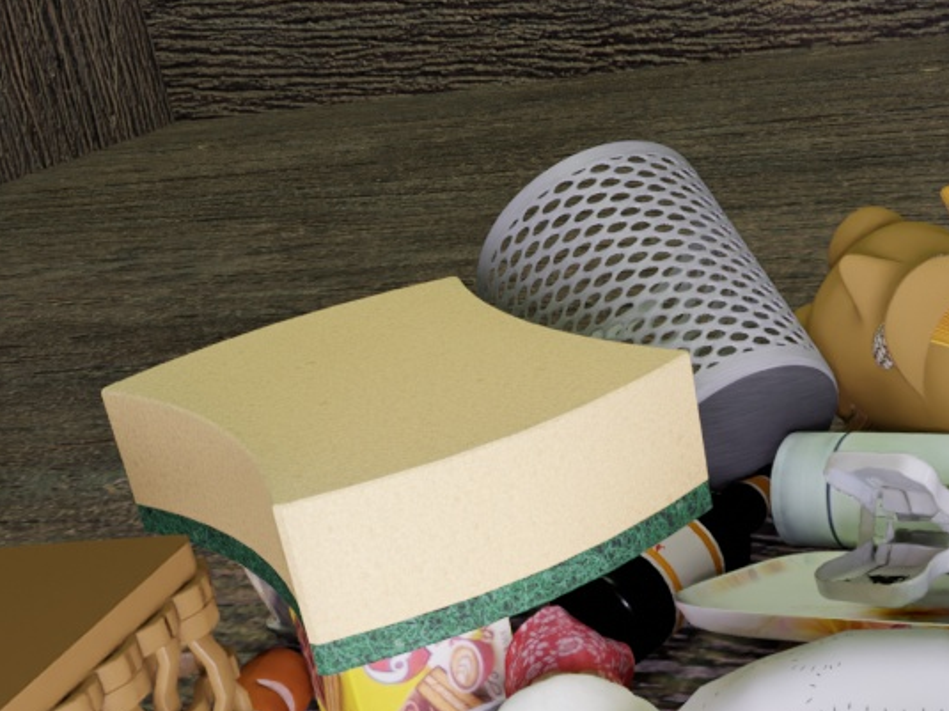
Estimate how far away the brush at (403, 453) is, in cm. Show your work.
Opposite edges: (150, 529), (683, 353)
Physical span parallel to the image plane: about 26.0 cm
Span in pixels = sqrt((683 - 150)^2 + (529 - 353)^2) = 561 px
Focal length: about 1630 px
Depth = focal length * physical span / span in pixels = 1630 * 26.0 / 561 = 75.5 cm
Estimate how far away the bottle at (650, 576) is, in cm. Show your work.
Opposite edges: (569, 614), (767, 475)
Physical span parallel to the image plane: about 13.1 cm
Span in pixels = sqrt((767 - 569)^2 + (614 - 475)^2) = 242 px
Depth = focal length * physical span / span in pixels = 1630 * 13.1 / 242 = 88.2 cm
